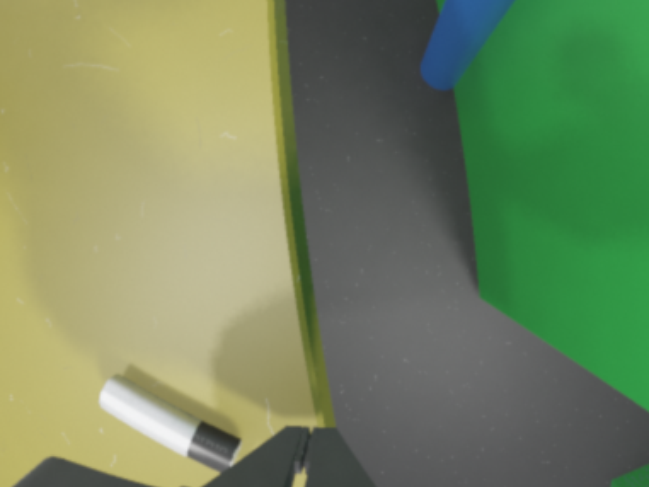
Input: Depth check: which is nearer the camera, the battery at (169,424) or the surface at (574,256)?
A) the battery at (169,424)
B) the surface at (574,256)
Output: A
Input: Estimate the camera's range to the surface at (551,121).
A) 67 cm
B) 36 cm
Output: B
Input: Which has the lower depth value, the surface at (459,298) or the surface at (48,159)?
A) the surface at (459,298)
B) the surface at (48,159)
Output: B
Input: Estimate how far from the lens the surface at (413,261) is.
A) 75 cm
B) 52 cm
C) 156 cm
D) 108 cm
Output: A
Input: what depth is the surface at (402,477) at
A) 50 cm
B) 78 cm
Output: B
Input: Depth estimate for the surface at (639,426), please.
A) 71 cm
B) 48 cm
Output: A
